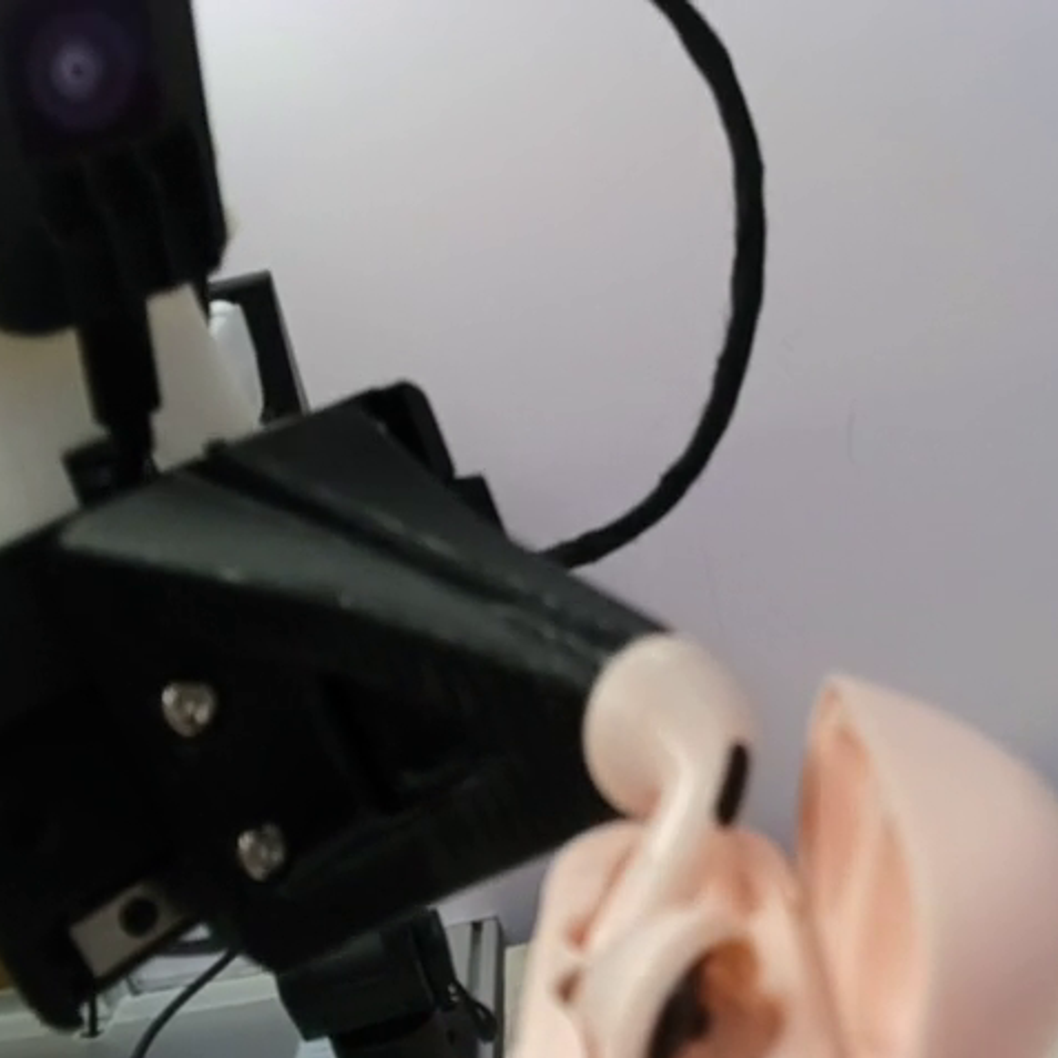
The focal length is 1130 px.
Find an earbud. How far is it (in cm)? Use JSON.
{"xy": [668, 730], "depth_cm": 10.2}
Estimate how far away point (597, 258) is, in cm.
74.0
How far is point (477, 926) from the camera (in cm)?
80.4
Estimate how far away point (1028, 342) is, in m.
0.785
